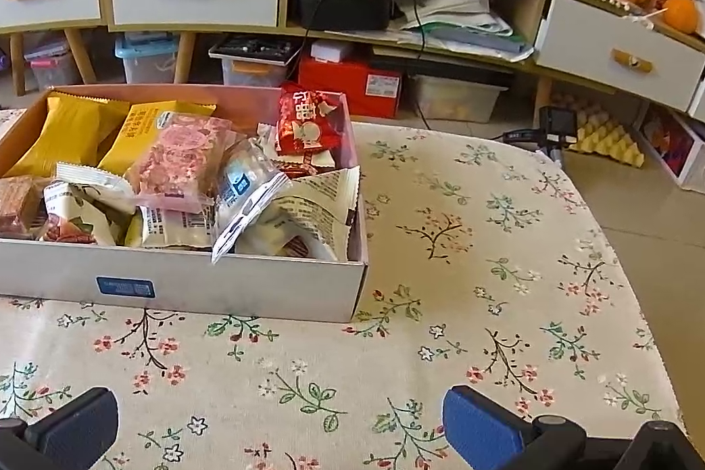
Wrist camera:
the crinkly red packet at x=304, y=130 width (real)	37 millimeters
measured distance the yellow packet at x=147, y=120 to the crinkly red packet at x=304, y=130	111 millimeters
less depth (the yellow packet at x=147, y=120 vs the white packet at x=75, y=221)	the white packet
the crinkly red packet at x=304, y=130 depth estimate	344 millimeters
